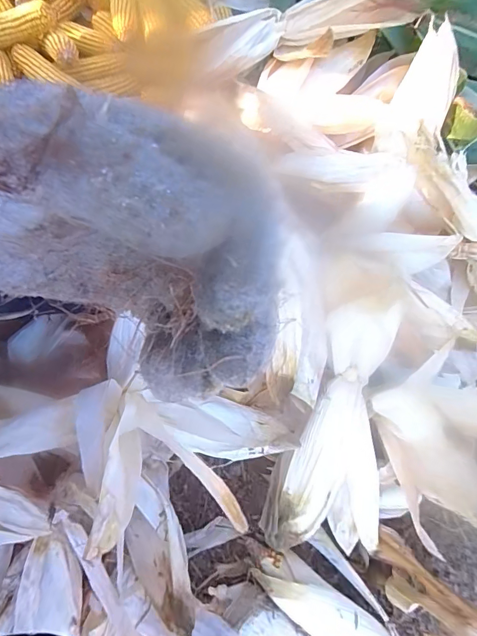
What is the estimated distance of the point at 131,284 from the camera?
0.162 metres

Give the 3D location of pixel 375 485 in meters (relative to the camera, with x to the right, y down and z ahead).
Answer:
(0.175, 0.213, 0.576)

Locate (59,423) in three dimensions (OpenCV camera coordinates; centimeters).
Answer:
(-21.1, 11.7, 44.8)

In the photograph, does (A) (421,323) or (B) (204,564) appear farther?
(B) (204,564)

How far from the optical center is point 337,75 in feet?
1.946

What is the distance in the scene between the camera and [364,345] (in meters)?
0.518

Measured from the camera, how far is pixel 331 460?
0.545m

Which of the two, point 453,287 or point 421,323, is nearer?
point 421,323

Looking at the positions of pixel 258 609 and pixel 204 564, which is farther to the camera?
pixel 204 564

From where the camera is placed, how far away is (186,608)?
0.515 meters

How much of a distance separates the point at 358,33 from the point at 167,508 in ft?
2.457

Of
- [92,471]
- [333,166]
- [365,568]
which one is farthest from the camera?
[365,568]

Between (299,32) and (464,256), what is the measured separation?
16.76 inches

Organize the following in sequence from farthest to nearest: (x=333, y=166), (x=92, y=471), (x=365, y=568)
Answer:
1. (x=365, y=568)
2. (x=333, y=166)
3. (x=92, y=471)

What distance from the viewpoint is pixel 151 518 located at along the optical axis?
54.3 cm

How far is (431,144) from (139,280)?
436mm

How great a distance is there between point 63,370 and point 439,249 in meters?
0.516

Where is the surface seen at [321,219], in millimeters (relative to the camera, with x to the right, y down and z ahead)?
(103, -132, 501)

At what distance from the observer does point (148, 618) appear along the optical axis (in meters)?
0.532

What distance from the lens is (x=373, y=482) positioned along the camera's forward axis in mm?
574

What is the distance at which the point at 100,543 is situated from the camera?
0.333 meters

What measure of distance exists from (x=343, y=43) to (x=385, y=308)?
1.516 feet

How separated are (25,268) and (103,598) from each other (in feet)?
1.569
